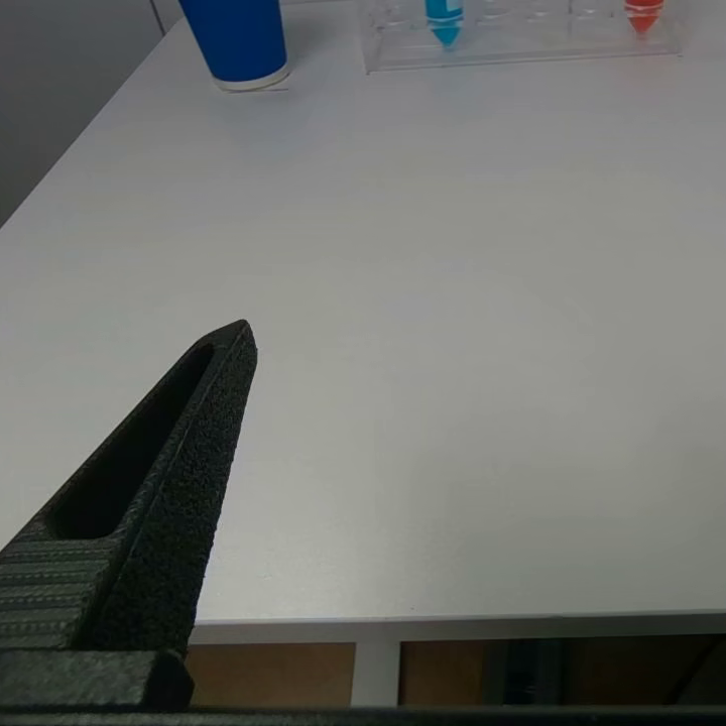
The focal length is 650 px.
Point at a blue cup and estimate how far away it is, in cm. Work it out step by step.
Location: (252, 46)
Opposite edges: (199, 45), (284, 45)
Size in the image = 284 - 199 = 85 px
Real size: about 6.1 cm
Distance from the camera = focal length * real size / size in the image = 650 * 6.1 / 85 = 46.6 cm
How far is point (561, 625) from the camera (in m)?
0.205
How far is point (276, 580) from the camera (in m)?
0.218
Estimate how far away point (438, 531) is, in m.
0.226
